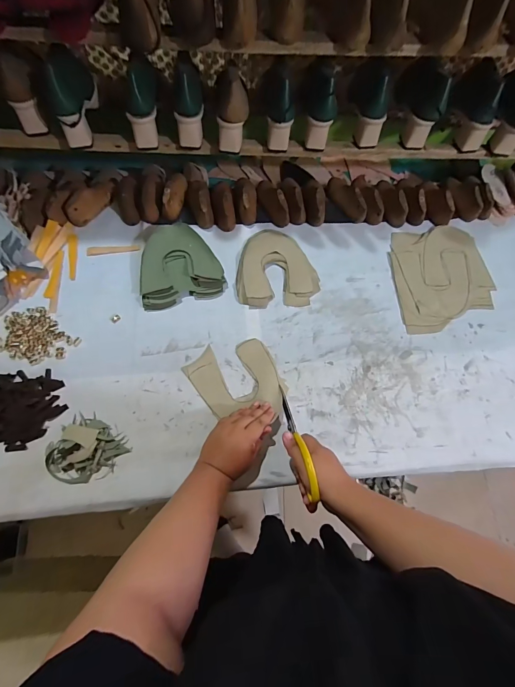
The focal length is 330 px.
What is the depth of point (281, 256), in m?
0.705
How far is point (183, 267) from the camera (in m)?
0.676
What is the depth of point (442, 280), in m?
0.729
